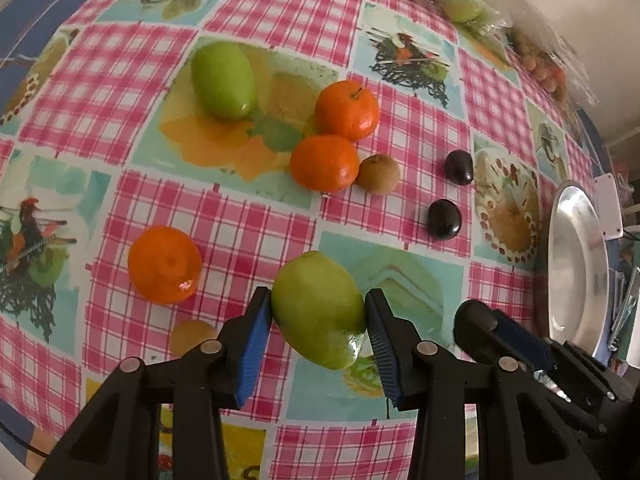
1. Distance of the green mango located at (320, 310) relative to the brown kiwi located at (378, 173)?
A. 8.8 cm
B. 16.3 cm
A. 8.8 cm
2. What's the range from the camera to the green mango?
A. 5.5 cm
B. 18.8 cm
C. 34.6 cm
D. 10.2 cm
D. 10.2 cm
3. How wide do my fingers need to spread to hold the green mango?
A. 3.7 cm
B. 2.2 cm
A. 3.7 cm
